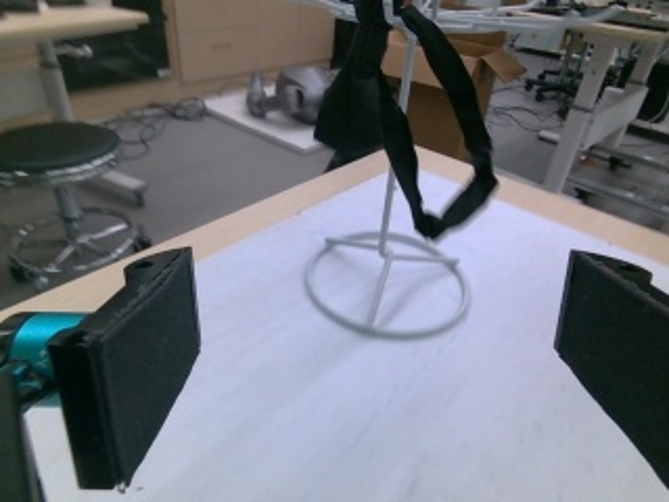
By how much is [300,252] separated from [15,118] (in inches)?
64.88

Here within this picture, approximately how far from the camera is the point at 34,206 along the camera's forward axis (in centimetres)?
164.1

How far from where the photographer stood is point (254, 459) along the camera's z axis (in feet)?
0.815

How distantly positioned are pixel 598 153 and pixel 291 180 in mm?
1535

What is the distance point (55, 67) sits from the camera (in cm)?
157.7

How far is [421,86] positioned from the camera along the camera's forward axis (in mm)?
1876

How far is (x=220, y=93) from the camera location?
276.8 centimetres

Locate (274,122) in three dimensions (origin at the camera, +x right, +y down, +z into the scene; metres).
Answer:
(-0.313, -0.674, 2.379)

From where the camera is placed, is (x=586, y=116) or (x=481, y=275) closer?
(x=481, y=275)

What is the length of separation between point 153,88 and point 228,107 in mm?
427

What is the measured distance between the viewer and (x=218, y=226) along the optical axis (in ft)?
1.562

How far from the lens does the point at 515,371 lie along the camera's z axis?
12.37 inches

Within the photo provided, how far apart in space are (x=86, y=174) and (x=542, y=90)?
3147 mm

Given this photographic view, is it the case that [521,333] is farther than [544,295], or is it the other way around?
[544,295]

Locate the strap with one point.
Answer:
[381,103]

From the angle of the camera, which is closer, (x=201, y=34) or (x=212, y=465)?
(x=212, y=465)

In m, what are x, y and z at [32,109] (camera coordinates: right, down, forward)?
(-1.073, -0.501, 1.594)

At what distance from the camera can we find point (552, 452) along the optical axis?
26.5cm
